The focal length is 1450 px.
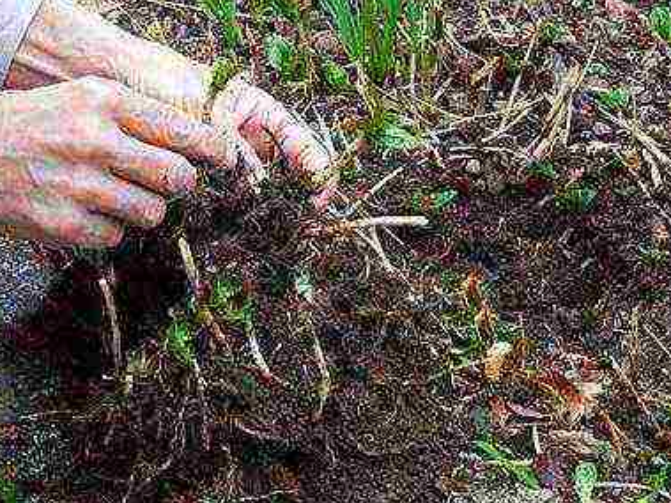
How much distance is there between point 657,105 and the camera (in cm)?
228

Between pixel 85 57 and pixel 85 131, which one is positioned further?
pixel 85 57

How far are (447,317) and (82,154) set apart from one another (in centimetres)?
59

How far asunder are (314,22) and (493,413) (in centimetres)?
99

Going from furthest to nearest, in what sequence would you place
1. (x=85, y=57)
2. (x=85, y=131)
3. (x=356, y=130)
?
(x=356, y=130) > (x=85, y=57) > (x=85, y=131)

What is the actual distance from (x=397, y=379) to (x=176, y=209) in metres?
0.31

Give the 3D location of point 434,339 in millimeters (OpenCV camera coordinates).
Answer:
(115, 102, 1697)

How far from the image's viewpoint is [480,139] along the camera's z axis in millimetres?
2194

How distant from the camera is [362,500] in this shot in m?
1.58

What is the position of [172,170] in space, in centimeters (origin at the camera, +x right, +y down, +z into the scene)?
(-17, -8, 149)

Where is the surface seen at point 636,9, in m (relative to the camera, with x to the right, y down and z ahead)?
(0.50, -0.40, 2.46)

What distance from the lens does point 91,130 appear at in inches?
57.8

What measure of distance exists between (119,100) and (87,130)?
5cm

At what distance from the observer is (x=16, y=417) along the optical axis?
1776 mm

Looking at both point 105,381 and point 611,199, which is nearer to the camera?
point 105,381

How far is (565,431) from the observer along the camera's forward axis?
5.91 ft

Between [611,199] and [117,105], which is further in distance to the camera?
[611,199]

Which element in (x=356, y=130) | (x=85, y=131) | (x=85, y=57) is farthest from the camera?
(x=356, y=130)

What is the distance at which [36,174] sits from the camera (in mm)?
1487

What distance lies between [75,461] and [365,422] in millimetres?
337

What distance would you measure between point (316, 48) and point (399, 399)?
994 millimetres

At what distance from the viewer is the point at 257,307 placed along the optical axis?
154cm

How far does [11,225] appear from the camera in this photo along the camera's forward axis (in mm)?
1531
